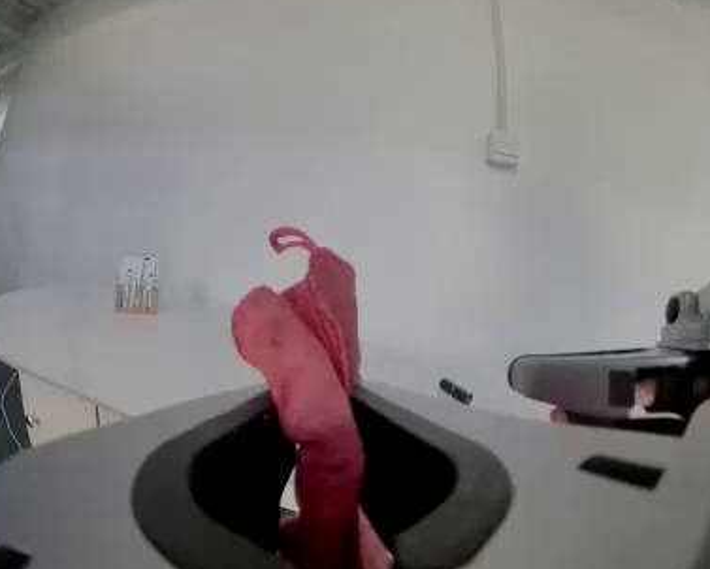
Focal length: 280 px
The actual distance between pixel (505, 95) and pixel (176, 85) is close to 1140 millimeters.
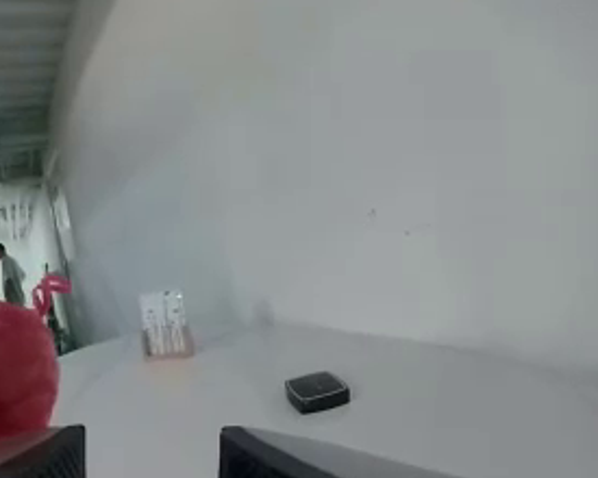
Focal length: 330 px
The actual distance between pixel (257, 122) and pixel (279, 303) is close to 408 millimeters.
